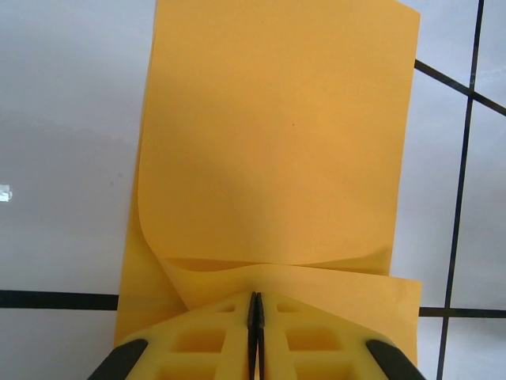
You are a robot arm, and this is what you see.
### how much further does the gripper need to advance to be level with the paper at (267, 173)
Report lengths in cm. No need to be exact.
2cm.

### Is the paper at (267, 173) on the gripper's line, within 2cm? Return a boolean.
False

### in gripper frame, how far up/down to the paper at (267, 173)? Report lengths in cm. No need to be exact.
Up by 3cm.

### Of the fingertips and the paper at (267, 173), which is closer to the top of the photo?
The paper at (267, 173).

